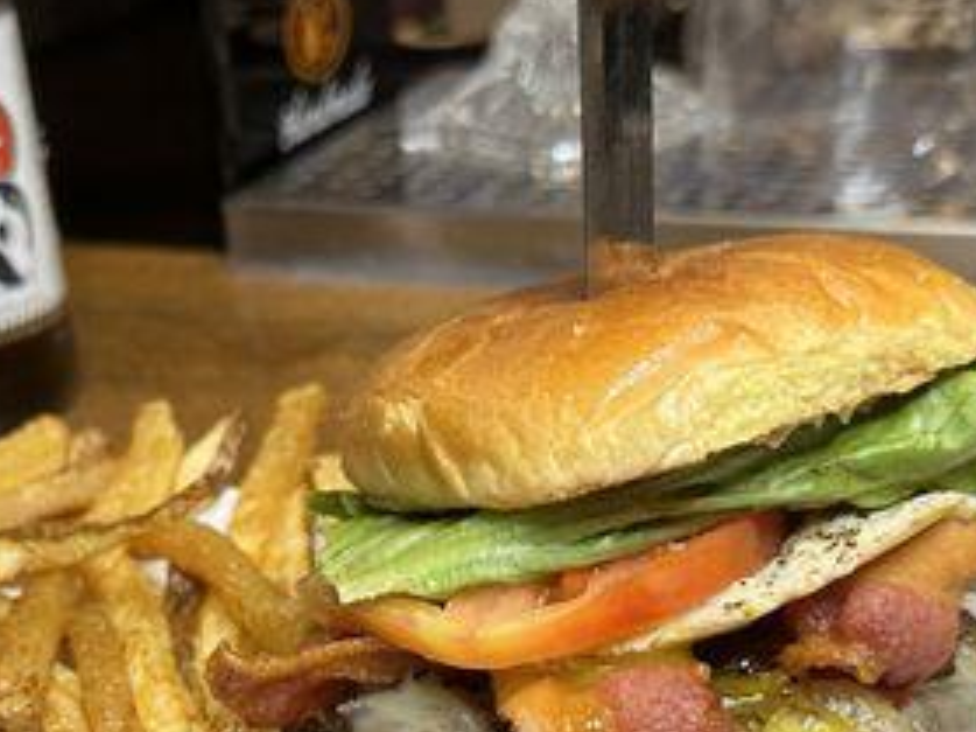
How far do you reckon the toasted bun seen at (x=652, y=369) is from the lettuce seen at (x=876, y=457)?
The distance is about 1.5 in.
If I'm looking through this camera, how far away is the toasted bun seen at (x=652, y=369)?
About 14.5 in.
Report the longest visible dimension of the toasted bun seen at (x=652, y=369).
I make the toasted bun seen at (x=652, y=369) about 3.8 in.
Depth reading at the lettuce?
Maybe 14.8 in.
